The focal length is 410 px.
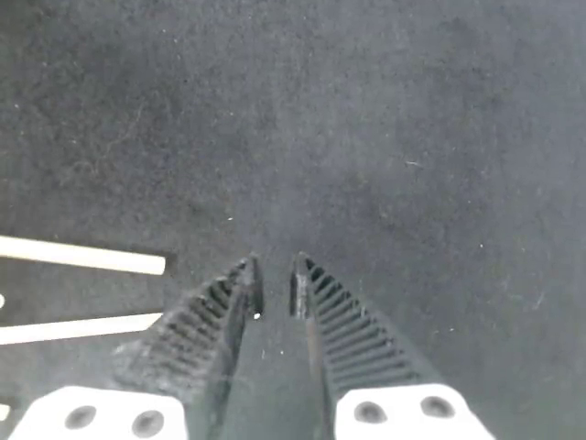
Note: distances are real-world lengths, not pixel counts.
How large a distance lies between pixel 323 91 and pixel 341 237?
6.5 cm

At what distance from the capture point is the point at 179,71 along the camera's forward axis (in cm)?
17.5

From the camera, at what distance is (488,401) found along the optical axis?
19.6 centimetres

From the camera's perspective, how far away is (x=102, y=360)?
0.555 ft

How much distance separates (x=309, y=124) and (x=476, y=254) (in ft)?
0.32

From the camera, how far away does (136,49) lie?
173mm

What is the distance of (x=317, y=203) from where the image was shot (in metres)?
0.18

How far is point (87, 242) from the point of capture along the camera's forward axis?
16.9cm

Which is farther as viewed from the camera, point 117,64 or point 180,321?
point 117,64

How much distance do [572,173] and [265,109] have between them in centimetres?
15.3

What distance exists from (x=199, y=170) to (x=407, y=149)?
0.09m

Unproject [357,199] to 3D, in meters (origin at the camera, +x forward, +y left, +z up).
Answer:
(0.185, -0.031, 0.006)

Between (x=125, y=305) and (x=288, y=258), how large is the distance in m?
0.07

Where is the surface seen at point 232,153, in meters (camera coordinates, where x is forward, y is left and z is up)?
(0.178, 0.024, 0.025)

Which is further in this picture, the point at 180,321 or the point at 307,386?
the point at 307,386

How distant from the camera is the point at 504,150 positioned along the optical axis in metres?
0.20

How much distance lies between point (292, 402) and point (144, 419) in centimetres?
11.9

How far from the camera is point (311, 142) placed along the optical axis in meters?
0.18

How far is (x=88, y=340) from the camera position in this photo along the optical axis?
16.8cm

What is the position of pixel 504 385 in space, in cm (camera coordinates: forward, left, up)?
(19.8, -10.3, -8.2)
